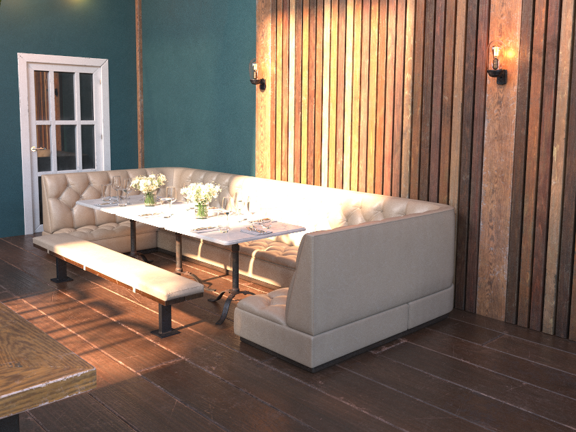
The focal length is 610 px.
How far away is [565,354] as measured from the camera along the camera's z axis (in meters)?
3.99

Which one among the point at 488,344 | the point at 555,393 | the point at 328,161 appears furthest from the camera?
the point at 328,161

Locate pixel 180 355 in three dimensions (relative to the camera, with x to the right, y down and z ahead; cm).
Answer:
(-69, 89, 399)

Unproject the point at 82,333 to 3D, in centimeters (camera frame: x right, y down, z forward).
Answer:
(-144, 82, 437)

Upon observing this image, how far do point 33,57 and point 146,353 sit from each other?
4.88 m

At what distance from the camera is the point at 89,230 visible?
21.0 ft

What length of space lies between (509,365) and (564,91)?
6.14 feet

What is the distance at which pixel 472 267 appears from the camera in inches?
187

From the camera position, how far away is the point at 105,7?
7870mm

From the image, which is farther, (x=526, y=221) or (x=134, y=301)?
(x=134, y=301)

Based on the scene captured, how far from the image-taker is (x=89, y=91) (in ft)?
26.1

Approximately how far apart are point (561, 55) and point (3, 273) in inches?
204

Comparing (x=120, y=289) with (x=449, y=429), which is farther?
(x=120, y=289)

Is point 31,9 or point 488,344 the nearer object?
point 488,344

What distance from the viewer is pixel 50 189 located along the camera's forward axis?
646 cm

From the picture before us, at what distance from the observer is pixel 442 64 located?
15.5 ft

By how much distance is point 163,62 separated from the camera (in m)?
7.88

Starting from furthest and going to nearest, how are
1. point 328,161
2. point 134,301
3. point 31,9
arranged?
1. point 31,9
2. point 328,161
3. point 134,301

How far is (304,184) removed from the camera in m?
5.91

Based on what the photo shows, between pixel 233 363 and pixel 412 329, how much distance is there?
1.34 m

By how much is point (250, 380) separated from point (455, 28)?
3.05 metres

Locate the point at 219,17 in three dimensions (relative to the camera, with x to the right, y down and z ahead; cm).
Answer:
(-78, -229, 688)

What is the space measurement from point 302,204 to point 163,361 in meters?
2.34
